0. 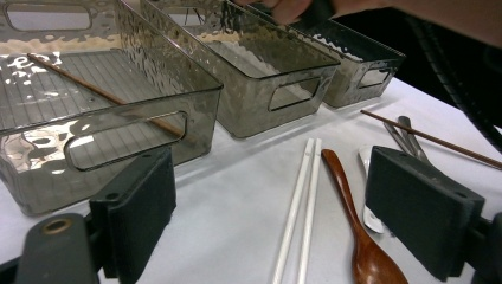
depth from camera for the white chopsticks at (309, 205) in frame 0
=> 9.1 inches.
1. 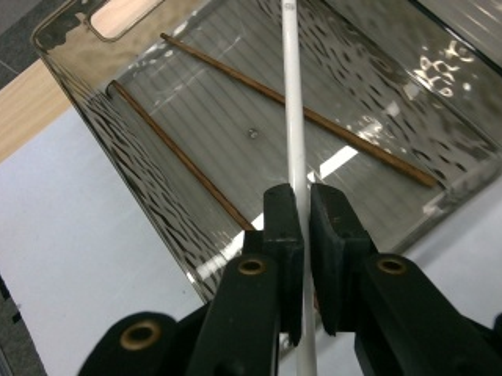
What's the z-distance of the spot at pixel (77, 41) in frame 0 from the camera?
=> 13.6 inches.
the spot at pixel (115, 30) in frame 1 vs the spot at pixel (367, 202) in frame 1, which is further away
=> The spot at pixel (115, 30) in frame 1.
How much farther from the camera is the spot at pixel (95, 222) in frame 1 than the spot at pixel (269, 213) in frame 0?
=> 2.5 inches.
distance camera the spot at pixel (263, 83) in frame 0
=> 9.6 inches.
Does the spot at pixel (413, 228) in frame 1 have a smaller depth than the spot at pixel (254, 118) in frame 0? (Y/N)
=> Y.
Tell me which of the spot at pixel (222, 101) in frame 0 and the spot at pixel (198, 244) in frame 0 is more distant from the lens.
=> The spot at pixel (222, 101) in frame 0.
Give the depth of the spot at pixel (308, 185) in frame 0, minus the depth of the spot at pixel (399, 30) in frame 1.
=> 2.1 inches.
